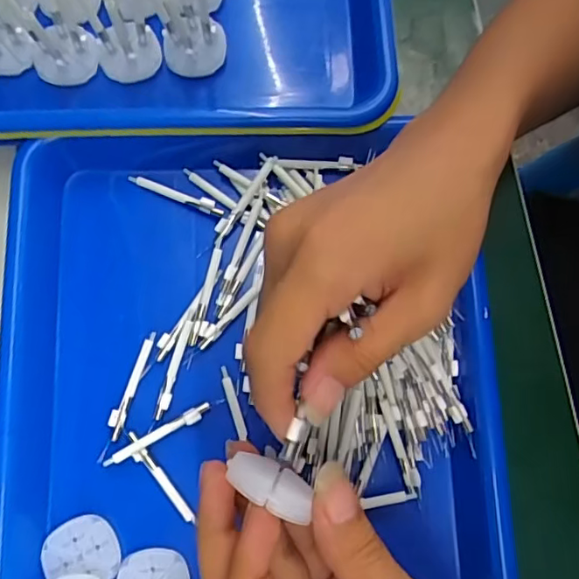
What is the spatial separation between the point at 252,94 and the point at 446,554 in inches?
10.96

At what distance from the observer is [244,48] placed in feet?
1.135

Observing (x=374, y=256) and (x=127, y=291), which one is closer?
(x=374, y=256)

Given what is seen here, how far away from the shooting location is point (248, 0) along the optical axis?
13.94 inches

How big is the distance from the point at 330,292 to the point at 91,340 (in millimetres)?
175

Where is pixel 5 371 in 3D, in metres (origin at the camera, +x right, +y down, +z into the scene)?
(-0.150, 0.043, 0.294)

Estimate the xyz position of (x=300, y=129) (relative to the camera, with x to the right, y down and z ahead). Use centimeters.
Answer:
(0.6, -8.7, 30.2)

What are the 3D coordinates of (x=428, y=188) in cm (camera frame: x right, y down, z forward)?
(5.0, -3.7, 20.2)

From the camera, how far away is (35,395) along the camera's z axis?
0.970 feet

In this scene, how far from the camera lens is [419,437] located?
0.280m

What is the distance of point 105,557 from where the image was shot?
0.278 meters

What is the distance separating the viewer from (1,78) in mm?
330

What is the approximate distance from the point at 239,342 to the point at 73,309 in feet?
0.312

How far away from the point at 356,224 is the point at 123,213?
0.179 m

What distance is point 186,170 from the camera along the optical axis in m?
0.324

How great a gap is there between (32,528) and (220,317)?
14.2 cm

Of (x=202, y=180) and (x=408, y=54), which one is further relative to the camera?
(x=408, y=54)

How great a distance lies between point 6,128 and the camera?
296 millimetres

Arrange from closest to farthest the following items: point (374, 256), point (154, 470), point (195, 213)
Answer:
point (374, 256) → point (154, 470) → point (195, 213)

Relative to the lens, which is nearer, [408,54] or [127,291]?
[127,291]

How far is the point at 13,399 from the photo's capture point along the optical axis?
0.291 m

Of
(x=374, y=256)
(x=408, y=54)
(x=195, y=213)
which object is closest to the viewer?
(x=374, y=256)

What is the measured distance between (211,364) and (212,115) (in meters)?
0.133
